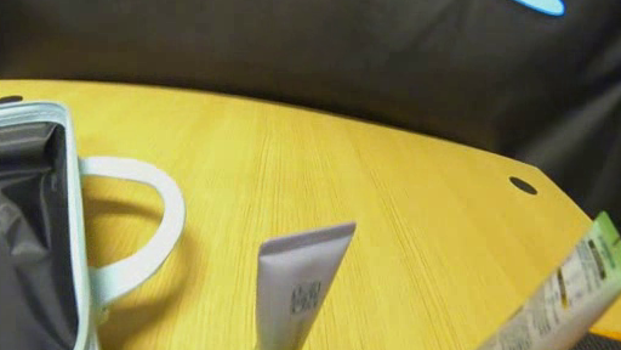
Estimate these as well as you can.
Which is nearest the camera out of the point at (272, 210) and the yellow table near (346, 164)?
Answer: The point at (272, 210)
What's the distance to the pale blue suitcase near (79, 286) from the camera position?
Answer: 13.7cm
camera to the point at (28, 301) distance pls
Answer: 17.1cm
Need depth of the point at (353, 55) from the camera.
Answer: 58.5cm
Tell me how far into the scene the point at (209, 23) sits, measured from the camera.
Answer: 54.6cm
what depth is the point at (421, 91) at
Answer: 62.0cm
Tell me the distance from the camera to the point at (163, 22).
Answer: 53.7cm
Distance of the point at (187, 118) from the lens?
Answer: 50.2cm
